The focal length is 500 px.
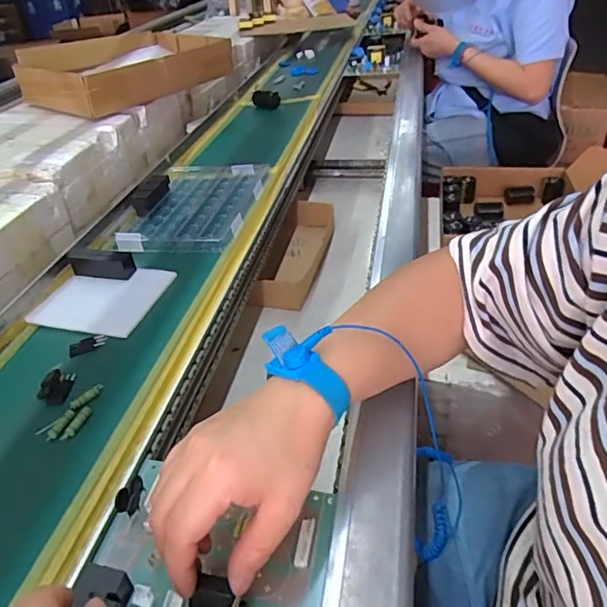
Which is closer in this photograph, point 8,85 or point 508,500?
point 508,500

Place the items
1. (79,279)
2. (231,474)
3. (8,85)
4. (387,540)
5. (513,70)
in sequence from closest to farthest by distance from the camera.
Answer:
(231,474) < (387,540) < (79,279) < (513,70) < (8,85)

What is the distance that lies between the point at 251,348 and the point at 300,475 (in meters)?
0.332

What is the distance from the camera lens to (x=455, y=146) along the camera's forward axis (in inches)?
48.40

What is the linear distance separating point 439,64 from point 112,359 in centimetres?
114.6

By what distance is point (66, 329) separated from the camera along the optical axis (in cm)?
49.1

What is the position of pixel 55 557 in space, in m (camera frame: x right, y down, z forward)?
(-0.153, 0.155, 0.308)

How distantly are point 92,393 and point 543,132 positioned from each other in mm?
1197

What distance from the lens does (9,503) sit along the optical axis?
1.144 feet

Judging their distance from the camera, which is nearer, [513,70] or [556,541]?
[556,541]

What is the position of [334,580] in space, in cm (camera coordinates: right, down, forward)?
(1.7, 15.7, 30.2)

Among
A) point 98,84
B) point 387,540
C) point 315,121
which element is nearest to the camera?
point 387,540

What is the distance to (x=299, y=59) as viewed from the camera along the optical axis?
1.321 m

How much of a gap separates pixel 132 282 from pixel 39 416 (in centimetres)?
18.1

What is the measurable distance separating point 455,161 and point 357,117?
262 mm

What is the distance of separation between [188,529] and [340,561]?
0.329 ft

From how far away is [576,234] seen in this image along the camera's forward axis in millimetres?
306

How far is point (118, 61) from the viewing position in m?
1.013

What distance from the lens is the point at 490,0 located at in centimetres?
110.2

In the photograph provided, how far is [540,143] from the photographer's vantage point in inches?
47.75

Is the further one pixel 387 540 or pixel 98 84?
pixel 98 84

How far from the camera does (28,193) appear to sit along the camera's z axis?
24.88 inches

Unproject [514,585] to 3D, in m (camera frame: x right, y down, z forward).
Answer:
(0.140, 0.188, 0.367)
